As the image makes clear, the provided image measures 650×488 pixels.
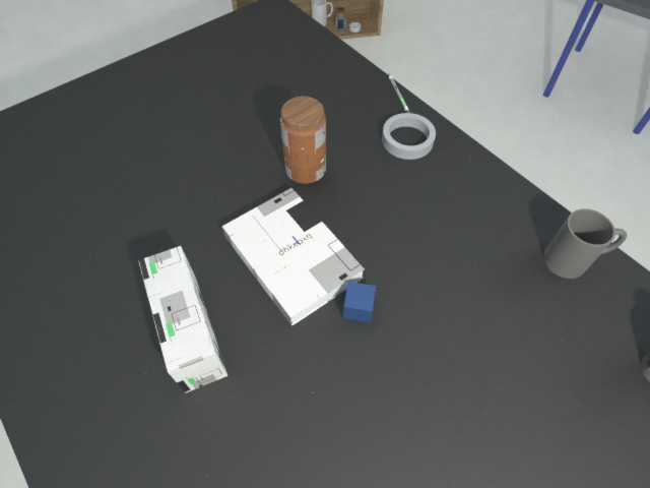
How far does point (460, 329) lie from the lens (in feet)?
2.38

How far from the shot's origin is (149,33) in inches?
92.20

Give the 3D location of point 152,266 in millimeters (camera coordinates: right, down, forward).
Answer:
(-241, 32, 680)

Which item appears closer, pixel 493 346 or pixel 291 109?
pixel 493 346

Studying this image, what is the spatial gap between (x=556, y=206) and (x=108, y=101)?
0.89m

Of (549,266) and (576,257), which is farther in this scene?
(549,266)

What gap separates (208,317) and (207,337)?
0.12m

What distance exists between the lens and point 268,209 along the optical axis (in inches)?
31.95

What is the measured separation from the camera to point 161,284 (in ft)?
2.18

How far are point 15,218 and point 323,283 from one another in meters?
0.55

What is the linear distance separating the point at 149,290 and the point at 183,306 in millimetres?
55

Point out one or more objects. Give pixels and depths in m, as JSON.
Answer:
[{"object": "box", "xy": [182, 320], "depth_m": 0.635}, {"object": "book", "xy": [293, 255], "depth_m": 0.763}, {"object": "jar", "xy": [304, 138], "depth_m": 0.780}]

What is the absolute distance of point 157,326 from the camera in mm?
631

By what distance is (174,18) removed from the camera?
240.4 cm

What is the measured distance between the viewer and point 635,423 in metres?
0.65

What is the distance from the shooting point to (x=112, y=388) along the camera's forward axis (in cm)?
68.0

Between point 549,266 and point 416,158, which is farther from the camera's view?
point 416,158

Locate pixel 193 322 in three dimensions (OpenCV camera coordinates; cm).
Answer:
(-17.1, 10.3, 63.4)
